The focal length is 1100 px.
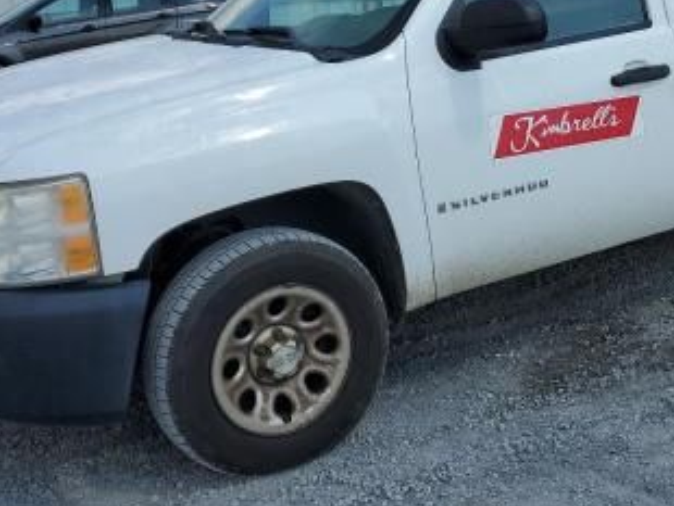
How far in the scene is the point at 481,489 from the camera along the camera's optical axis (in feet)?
11.6

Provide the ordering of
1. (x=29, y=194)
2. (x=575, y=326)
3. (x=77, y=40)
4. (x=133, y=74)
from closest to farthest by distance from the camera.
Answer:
(x=29, y=194)
(x=133, y=74)
(x=575, y=326)
(x=77, y=40)

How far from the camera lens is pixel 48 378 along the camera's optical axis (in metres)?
3.42

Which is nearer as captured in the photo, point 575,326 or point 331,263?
point 331,263

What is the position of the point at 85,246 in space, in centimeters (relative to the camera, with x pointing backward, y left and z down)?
(-334, 73, -2)

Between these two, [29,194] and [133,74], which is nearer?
[29,194]

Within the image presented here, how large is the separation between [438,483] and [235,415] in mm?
684

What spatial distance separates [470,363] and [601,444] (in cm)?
89

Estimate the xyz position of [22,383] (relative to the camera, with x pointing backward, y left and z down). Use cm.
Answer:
(-343, 92, 38)

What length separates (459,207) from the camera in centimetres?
387

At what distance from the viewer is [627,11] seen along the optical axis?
4189 mm

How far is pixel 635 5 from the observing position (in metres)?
4.20

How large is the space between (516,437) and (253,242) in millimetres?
1162

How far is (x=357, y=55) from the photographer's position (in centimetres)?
376

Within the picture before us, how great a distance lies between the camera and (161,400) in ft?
11.5

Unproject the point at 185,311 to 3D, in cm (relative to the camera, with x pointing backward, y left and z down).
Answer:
(-344, 45, 17)

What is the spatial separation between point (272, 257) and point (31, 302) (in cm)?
72

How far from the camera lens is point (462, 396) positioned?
424 centimetres

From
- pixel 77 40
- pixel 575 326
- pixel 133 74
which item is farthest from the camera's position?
pixel 77 40

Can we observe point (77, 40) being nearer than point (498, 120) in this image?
No

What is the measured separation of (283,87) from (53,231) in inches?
33.4

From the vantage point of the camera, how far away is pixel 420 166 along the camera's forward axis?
3.77m

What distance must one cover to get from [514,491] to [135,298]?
132 centimetres
